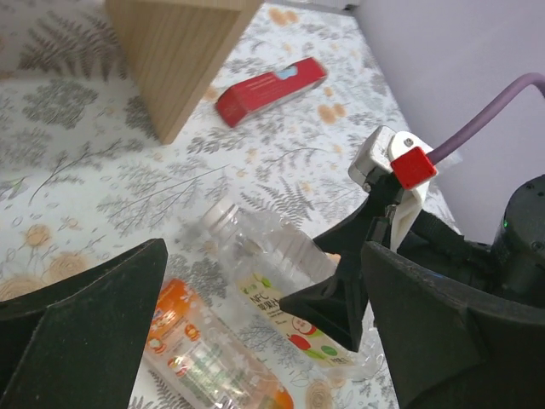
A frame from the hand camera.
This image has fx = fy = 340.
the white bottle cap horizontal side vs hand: left
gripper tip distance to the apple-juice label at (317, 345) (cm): 22.0
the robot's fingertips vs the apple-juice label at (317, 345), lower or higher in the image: higher
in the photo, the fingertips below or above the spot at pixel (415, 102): below
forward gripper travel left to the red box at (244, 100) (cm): 29.2
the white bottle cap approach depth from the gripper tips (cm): 15.0
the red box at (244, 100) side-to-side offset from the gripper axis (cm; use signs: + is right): -2.7
